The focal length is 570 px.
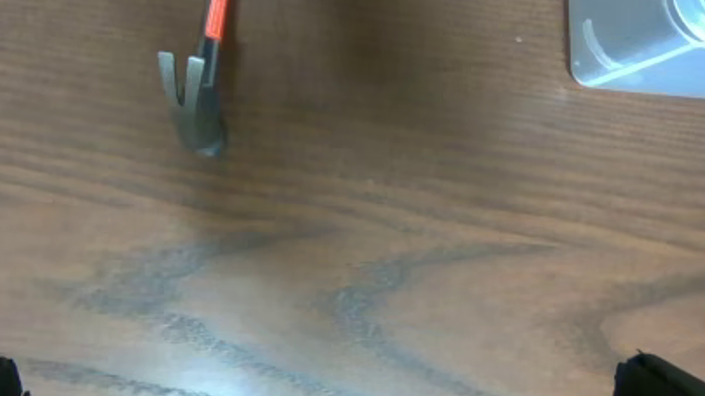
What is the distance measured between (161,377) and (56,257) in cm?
6.9

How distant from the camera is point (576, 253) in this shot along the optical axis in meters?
0.269

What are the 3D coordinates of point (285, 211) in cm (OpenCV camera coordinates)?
(-3.0, 0.6, 25.5)

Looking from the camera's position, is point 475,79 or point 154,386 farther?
point 475,79

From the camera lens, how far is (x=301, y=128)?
259mm

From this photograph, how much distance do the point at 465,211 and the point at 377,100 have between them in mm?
66

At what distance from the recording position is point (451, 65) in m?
0.270

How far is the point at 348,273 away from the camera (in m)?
0.256

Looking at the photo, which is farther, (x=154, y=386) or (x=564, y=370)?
(x=564, y=370)

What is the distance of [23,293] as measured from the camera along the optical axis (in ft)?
0.785

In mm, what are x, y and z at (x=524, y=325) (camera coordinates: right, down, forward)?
(79, 58, 263)

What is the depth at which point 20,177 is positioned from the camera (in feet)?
0.796

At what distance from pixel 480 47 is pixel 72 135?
19.3 cm

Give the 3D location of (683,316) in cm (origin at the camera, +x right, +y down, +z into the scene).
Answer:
(15.7, 5.6, 27.3)

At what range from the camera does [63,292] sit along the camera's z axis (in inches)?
9.50

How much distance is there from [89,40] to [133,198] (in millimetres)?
75

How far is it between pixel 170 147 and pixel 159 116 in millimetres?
15

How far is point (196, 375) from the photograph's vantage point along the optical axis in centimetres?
24.5

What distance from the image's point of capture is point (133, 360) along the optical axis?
0.795 feet

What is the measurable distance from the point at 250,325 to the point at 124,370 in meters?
0.057
